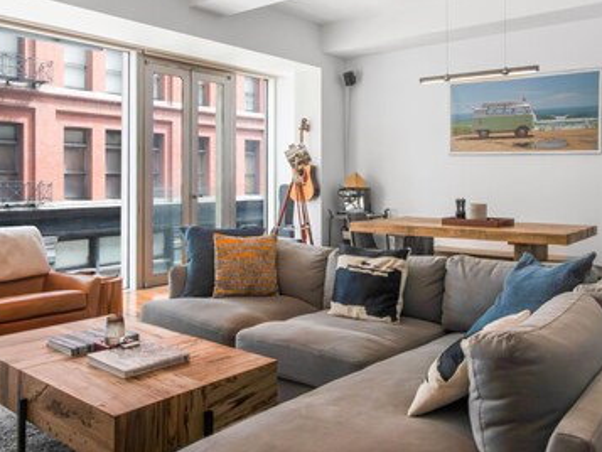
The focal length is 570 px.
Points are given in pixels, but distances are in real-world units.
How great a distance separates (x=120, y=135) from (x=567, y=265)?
4.84 meters

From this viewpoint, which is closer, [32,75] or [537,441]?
[537,441]

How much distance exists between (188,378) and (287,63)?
15.7ft

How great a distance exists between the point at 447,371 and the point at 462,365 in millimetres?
58

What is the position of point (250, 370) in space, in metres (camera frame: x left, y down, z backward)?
(0.20, 0.57, -2.34)

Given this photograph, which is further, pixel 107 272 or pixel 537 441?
pixel 107 272

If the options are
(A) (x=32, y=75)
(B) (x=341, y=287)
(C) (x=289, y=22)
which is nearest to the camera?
(B) (x=341, y=287)

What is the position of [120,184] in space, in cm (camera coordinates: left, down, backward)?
(186, -44, -596)

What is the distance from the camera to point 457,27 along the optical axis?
5547mm

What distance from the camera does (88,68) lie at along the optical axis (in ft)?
18.5

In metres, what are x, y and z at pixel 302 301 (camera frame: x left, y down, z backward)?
(-0.01, 0.47, -3.70)

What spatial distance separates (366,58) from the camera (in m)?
6.83

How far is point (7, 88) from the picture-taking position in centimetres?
509

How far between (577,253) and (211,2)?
418cm

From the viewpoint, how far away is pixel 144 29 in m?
4.95

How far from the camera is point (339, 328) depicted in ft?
9.57

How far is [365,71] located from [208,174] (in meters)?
2.29

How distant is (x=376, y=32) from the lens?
20.2 ft

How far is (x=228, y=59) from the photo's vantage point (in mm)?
6192

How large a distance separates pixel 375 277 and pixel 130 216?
358cm

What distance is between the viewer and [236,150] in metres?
6.85

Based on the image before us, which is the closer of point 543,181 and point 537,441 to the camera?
point 537,441

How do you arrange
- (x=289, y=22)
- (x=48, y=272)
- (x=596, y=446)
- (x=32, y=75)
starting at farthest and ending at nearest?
(x=289, y=22) > (x=32, y=75) > (x=48, y=272) > (x=596, y=446)
